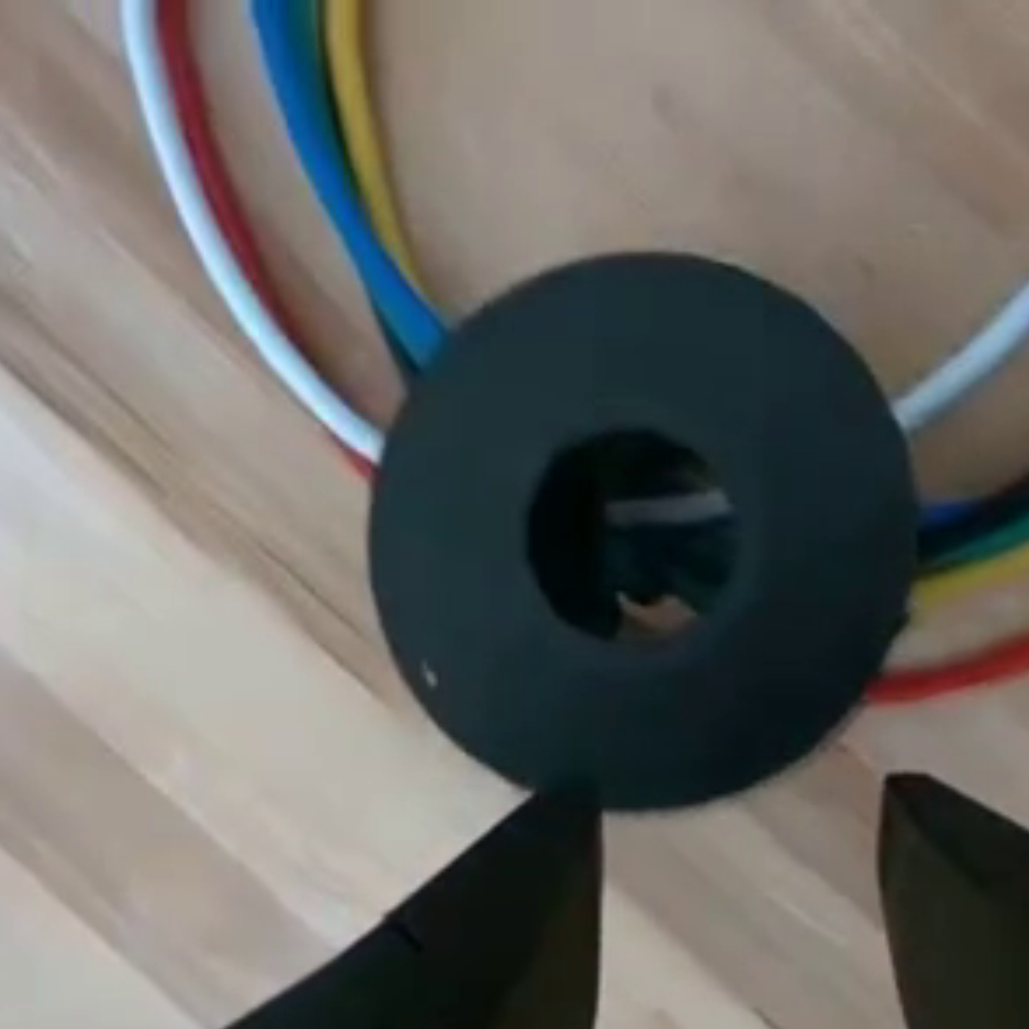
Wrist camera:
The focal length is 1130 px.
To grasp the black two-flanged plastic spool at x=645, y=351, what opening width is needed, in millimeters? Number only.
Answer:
64
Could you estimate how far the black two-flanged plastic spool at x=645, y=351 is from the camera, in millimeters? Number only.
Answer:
130
